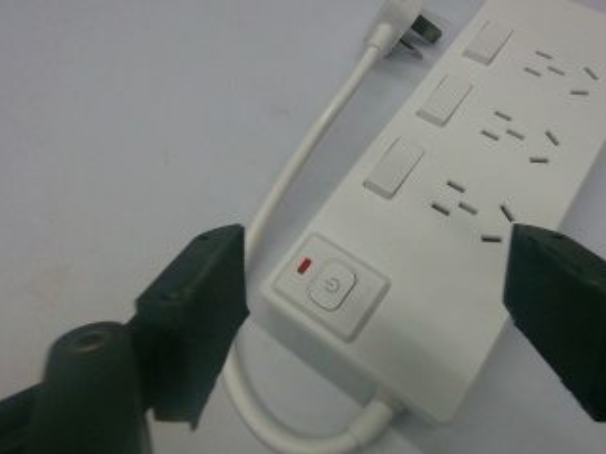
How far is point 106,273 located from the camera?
7.96 inches

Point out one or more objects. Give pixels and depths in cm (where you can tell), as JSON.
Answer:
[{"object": "red indicator", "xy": [303, 267], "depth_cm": 16.2}, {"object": "plug", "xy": [400, 33], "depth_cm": 21.0}, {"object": "power strip", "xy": [497, 178], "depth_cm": 16.6}, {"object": "white cord", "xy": [281, 184]}, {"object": "power button", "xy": [332, 284], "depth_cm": 15.7}]

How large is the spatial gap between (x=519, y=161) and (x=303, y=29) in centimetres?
15.6

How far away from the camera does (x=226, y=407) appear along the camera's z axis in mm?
169

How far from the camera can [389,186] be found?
17.0 cm

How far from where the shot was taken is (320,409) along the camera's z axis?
163mm

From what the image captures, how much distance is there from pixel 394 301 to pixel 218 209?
0.101m

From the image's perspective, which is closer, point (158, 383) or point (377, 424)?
point (158, 383)

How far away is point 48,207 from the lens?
224 millimetres

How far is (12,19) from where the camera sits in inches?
11.65

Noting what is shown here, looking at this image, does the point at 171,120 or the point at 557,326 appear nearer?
the point at 557,326

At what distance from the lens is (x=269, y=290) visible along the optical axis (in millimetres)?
162

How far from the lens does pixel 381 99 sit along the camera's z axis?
222 mm

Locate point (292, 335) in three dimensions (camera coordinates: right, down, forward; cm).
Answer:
(-0.4, 4.7, 17.7)

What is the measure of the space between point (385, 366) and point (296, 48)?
0.191m

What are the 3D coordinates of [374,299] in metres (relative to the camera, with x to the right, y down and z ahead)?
(0.027, 0.027, 0.152)

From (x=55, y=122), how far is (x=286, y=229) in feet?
0.514
